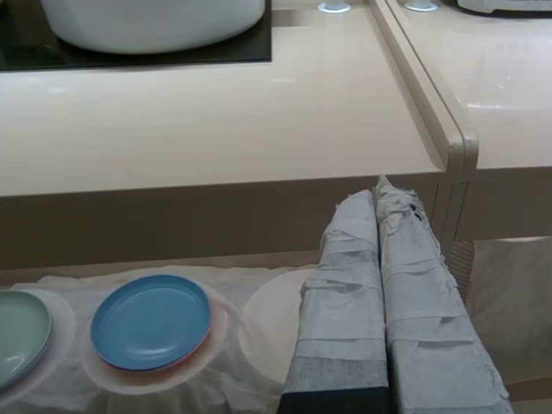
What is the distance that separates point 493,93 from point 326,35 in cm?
27.9

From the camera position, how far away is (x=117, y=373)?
775mm

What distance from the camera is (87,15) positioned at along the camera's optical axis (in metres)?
0.647

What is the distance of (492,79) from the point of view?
0.583m

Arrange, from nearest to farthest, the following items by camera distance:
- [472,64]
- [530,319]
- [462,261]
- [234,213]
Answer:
[234,213]
[472,64]
[462,261]
[530,319]

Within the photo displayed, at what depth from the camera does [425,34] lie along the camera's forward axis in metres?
0.709

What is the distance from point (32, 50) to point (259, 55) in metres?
0.324

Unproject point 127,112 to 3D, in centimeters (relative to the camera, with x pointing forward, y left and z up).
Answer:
(56.0, 16.5, 10.6)

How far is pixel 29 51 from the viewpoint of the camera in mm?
716

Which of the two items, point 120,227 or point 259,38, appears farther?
point 259,38

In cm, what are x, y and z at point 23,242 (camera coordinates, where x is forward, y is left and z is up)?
(49.2, 24.5, -3.6)

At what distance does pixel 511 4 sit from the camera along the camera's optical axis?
739mm

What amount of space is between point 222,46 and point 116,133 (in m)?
0.248

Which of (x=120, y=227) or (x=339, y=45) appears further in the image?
(x=339, y=45)

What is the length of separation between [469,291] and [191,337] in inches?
18.08

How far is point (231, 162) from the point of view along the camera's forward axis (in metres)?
0.467

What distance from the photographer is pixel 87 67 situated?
2.182ft

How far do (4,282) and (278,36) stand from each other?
2.414 feet

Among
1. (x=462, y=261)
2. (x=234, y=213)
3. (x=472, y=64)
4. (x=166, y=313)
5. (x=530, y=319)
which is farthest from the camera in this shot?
(x=166, y=313)

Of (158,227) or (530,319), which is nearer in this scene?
(158,227)

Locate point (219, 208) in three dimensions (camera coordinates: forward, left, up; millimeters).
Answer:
(461, 53, -3)

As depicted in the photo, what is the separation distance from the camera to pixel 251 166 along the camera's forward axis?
46.0 cm

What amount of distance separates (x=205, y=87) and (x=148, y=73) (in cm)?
9.0
